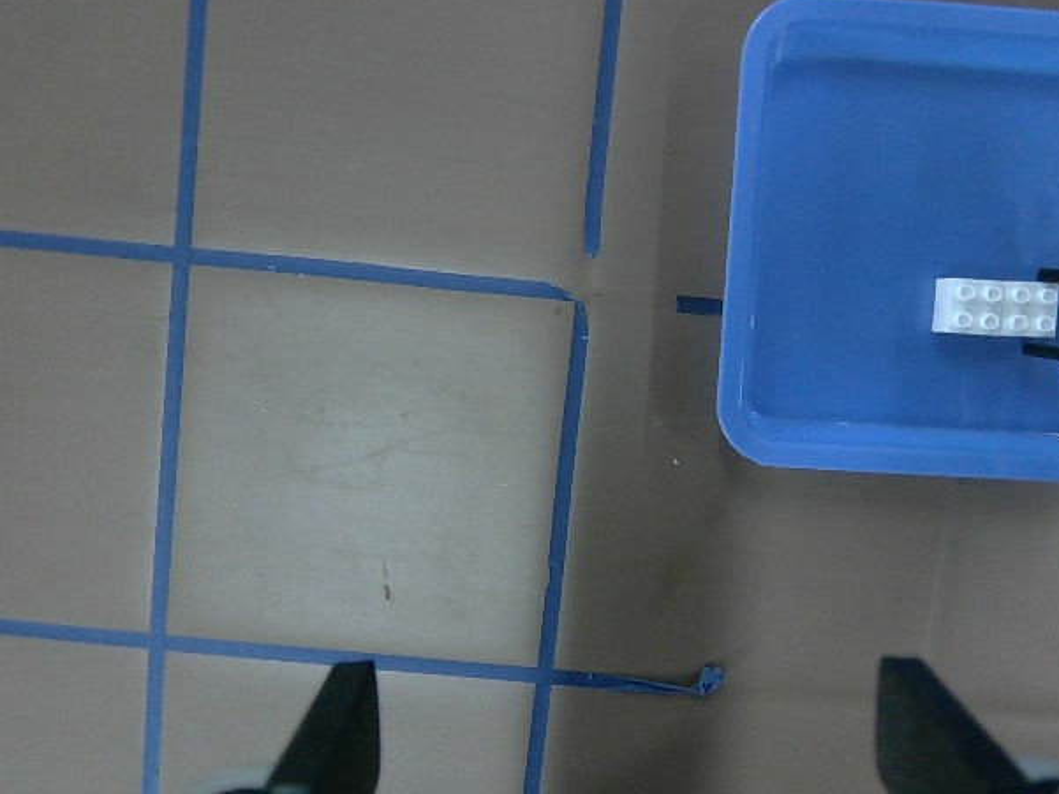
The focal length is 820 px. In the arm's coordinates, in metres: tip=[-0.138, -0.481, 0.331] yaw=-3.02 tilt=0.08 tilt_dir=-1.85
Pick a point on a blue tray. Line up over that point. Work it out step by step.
Blue tray: pixel (922, 141)
Spot straight below the gripper: (577, 444)
Offset right in the image ≈ 0.209 m
Offset up in the image ≈ 0.179 m
Image right, in the arm's axes = (cos(yaw), sin(yaw)) = (cos(-3.02), sin(-3.02)) = (-0.993, -0.121)
Image up, in the arm's axes = (-sin(yaw), cos(yaw)) = (0.121, -0.993)
Move = offset right × image right + offset up × image up = 0.209 × (-0.993, -0.121) + 0.179 × (0.121, -0.993) = (-0.186, -0.203) m
Target = tip + move = (-0.138, -0.481) + (-0.186, -0.203) = (-0.324, -0.684) m
Distance to move = √((-0.186)² + (-0.203)²) = 0.275 m
Already lined up (within 0.02 m)? 0.275 ≥ 0.02, so no
